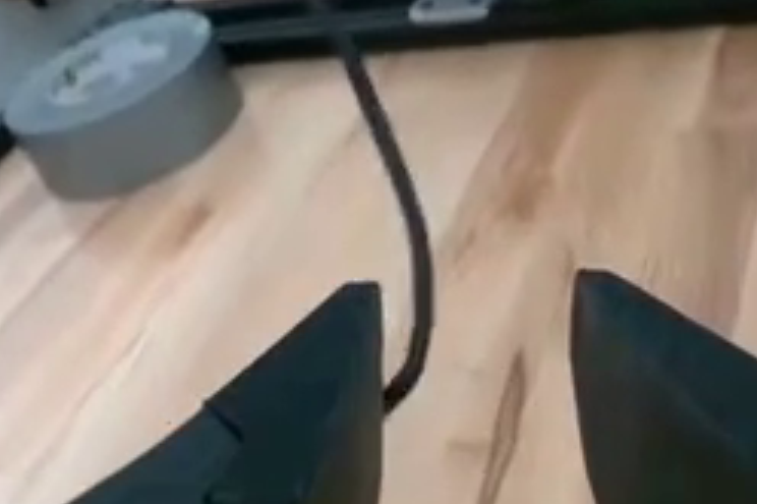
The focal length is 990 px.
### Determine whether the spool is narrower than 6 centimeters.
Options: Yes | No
No

